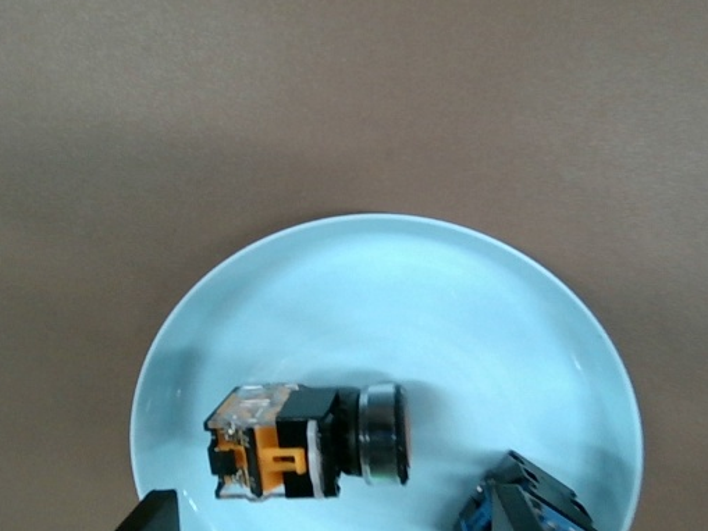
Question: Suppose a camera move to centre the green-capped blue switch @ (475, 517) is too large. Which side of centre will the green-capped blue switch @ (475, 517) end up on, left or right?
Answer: Left

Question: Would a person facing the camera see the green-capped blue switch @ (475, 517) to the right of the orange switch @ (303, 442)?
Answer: No

